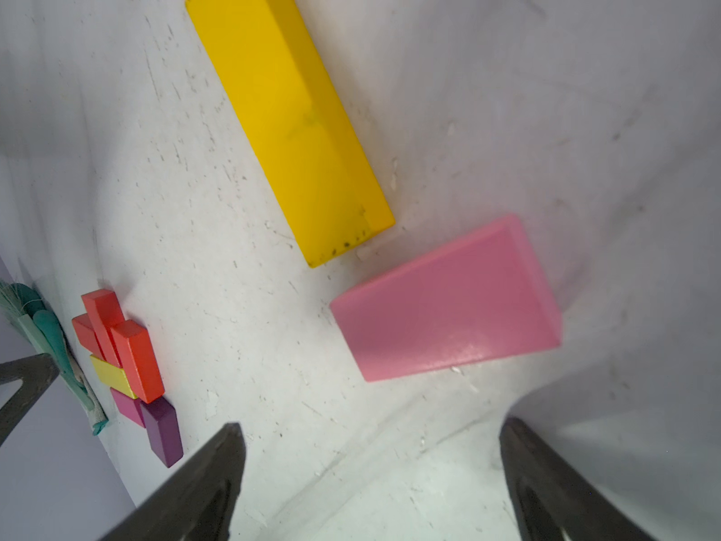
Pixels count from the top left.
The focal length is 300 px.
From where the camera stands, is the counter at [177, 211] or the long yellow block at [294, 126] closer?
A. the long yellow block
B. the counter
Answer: A.
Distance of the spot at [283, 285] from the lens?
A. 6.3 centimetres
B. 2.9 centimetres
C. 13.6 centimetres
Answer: C.
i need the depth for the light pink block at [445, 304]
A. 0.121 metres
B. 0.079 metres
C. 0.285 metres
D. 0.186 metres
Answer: B.
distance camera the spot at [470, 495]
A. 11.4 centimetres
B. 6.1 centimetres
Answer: A.
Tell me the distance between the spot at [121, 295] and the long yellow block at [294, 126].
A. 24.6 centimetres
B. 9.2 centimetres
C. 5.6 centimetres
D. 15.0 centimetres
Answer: A.
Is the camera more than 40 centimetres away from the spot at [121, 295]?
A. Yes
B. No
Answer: B.
